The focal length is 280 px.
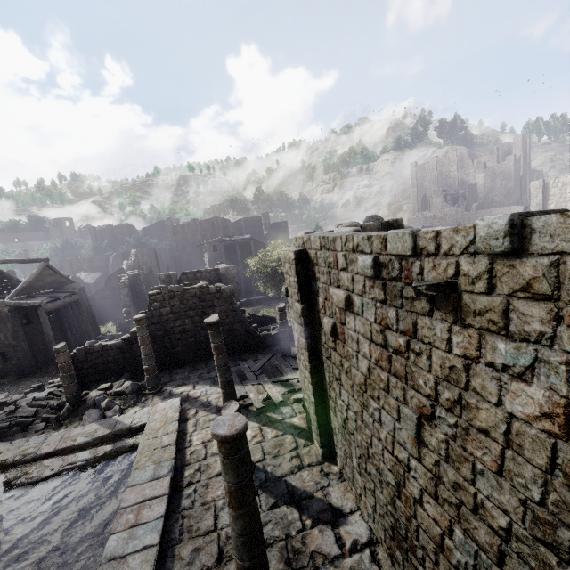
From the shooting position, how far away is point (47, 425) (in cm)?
1265

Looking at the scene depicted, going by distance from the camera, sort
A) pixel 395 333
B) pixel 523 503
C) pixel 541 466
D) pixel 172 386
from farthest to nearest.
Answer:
pixel 172 386 > pixel 395 333 > pixel 523 503 > pixel 541 466

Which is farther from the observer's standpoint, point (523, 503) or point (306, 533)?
point (306, 533)

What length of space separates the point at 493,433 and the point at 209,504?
7.67m

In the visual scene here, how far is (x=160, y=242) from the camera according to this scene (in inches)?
2771

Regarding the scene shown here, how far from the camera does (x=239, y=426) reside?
470 cm

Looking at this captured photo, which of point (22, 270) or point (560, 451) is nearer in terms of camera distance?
point (560, 451)

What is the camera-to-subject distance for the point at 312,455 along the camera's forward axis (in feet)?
29.7

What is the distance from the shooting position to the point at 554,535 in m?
2.73

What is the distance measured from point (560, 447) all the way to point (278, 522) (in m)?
6.90

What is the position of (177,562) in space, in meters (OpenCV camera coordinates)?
(-2.42, 6.24, 6.41)

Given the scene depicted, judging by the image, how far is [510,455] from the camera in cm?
304

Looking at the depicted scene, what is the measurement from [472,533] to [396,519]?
2232 mm

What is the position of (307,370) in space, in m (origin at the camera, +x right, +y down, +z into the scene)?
(0.67, 2.52, 8.43)

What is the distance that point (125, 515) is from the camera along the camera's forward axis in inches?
290

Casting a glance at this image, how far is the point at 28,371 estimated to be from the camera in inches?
838

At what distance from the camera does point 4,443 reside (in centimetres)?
1114

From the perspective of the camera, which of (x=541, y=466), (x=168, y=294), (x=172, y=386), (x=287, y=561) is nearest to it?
(x=541, y=466)

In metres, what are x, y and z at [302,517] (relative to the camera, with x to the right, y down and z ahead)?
(0.44, 5.84, 7.15)

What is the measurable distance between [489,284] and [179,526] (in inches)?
350

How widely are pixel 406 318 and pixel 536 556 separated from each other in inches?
109

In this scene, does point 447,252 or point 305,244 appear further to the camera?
point 305,244

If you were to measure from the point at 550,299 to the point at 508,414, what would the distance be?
52.6 inches
